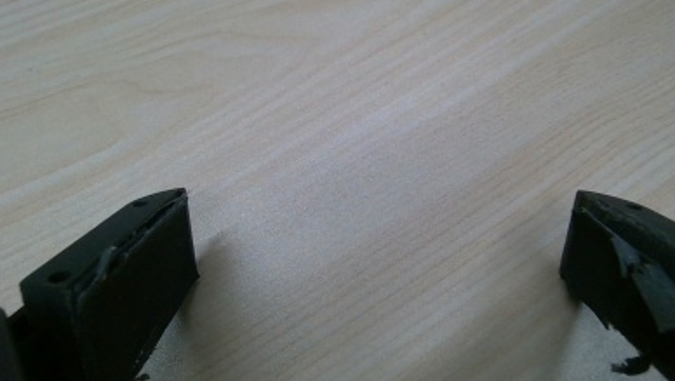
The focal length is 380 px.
Which has the lower depth value, the surface at [574, 113] or the surface at [211, 376]? Answer: The surface at [211, 376]
What is the depth value of the surface at [613, 159], in cm? Answer: Roughly 11.0 cm
what depth is the surface at [536, 263] at
(in cm) Answer: Roughly 9.9 cm
How far into the scene is the surface at [599, 133], counting from the camera, in cm? Answer: Roughly 11.5 cm
